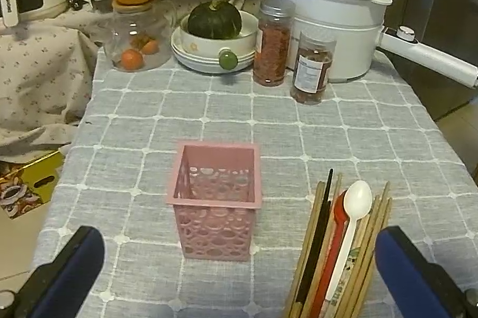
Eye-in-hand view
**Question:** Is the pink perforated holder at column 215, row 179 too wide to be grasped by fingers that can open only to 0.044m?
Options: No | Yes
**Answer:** Yes

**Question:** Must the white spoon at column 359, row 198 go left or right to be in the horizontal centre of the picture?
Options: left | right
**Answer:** left

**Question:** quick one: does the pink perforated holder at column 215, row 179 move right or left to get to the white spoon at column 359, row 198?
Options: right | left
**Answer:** right

